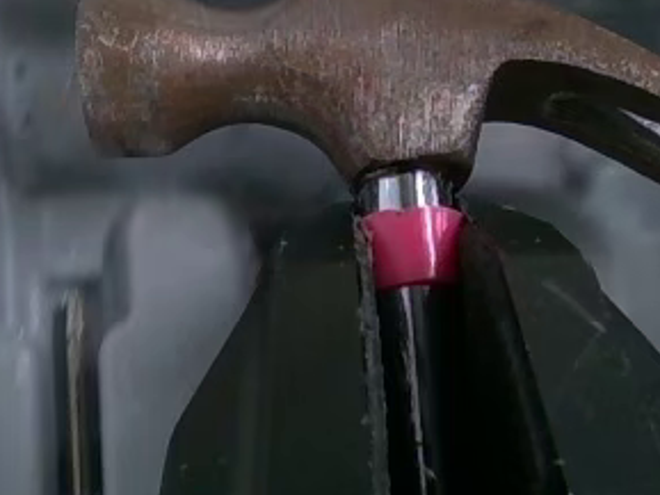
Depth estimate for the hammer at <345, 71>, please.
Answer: Approximately 96 millimetres
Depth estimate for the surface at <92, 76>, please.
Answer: Approximately 95 millimetres
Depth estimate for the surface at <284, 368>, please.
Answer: Approximately 71 millimetres
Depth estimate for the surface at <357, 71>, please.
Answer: Approximately 96 millimetres
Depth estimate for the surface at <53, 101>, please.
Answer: Approximately 113 millimetres
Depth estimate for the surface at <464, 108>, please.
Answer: Approximately 96 millimetres
